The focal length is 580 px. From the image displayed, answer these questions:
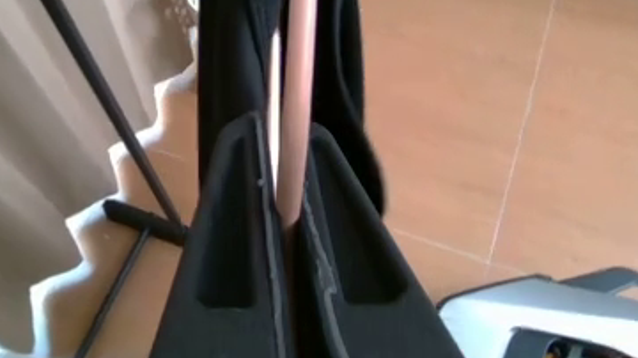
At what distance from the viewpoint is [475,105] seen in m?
1.321

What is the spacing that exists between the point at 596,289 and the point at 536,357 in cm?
13.8

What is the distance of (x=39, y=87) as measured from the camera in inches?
33.75

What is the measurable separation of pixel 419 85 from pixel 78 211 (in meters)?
0.808

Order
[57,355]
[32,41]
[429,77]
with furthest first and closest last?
[429,77], [57,355], [32,41]

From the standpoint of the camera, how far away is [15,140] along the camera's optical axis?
34.26 inches

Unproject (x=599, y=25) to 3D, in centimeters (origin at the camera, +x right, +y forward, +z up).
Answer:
(63.7, 140.9, 35.4)

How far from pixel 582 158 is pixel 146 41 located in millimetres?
923

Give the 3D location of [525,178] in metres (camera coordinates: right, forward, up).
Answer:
(0.409, 1.230, 0.003)

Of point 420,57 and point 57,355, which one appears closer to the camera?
point 57,355

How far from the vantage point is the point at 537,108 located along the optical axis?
1310mm

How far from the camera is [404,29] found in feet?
4.706

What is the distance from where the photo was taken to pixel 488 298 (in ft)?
2.896

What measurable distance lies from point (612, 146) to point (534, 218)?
0.790 feet

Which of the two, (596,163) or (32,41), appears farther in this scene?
(596,163)

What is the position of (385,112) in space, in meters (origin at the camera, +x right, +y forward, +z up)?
(0.144, 1.318, 0.150)

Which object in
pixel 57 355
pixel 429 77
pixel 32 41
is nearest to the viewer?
pixel 32 41

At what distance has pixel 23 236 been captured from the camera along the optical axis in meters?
0.956

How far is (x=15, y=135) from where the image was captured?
86.1cm

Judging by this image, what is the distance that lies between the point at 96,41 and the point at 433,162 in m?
0.721

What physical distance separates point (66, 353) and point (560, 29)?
1299 millimetres

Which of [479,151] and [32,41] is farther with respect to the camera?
[479,151]

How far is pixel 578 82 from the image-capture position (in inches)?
52.70
